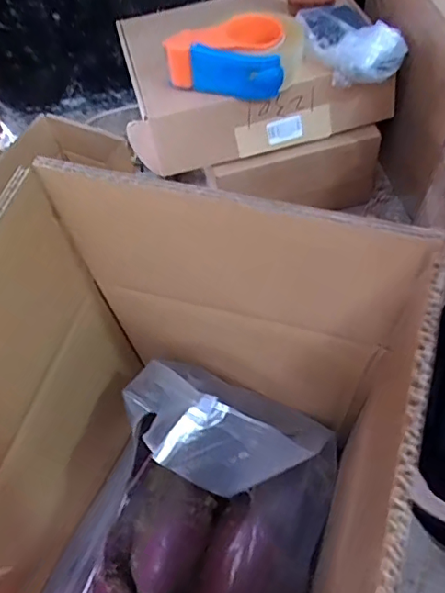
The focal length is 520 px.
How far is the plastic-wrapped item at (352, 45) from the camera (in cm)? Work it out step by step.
Opposite edges: (305, 45), (407, 45)
Real span ≈ 14.0 cm
Apparent span = 407 - 305 = 102 px
Depth = focal length · real span / apparent span = 520 · 14.0 / 102 = 71.4 cm
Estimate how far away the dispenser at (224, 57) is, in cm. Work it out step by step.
Opposite edges: (165, 56), (279, 56)
Real span ≈ 15.1 cm
Apparent span = 279 - 165 = 114 px
Depth = focal length · real span / apparent span = 520 · 15.1 / 114 = 68.9 cm
